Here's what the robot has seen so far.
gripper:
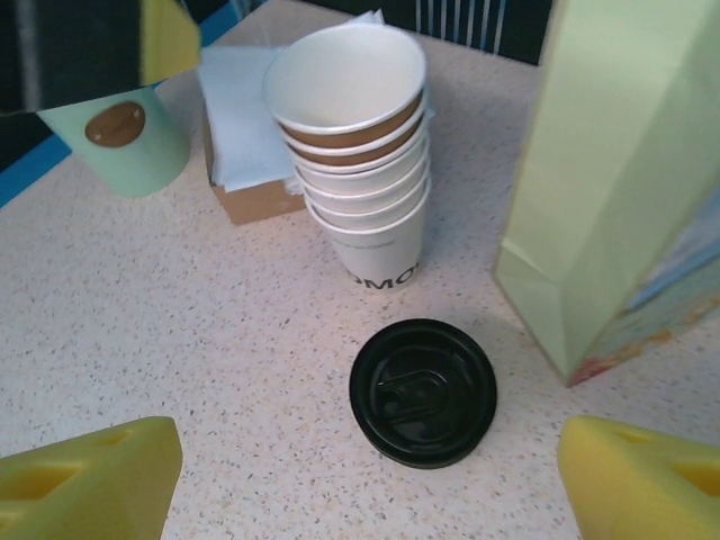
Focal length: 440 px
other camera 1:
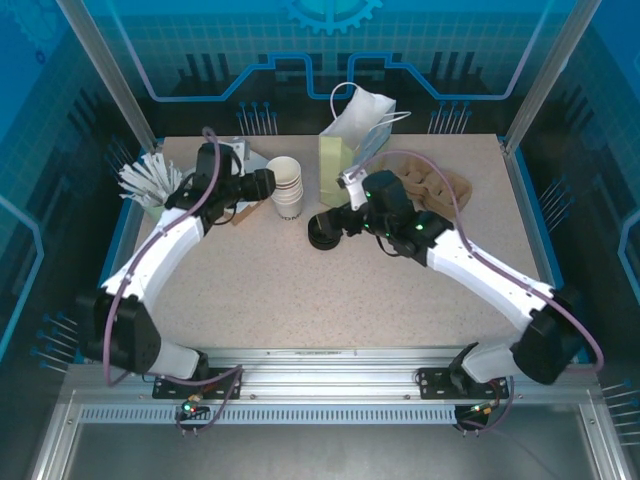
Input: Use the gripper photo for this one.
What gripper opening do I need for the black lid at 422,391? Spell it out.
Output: nine centimetres
